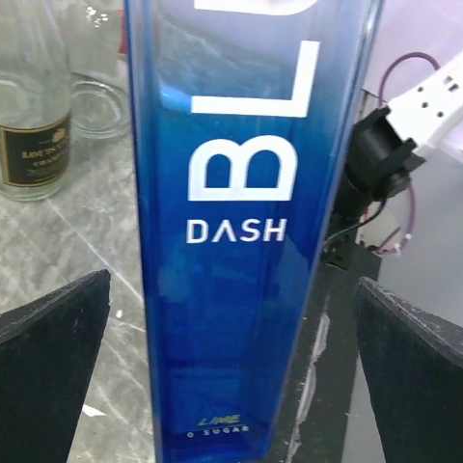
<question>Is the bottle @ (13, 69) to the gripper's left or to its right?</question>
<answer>left</answer>
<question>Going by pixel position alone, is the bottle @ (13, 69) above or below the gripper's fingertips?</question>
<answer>Above.</answer>
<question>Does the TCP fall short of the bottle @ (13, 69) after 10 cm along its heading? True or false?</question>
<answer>True.</answer>
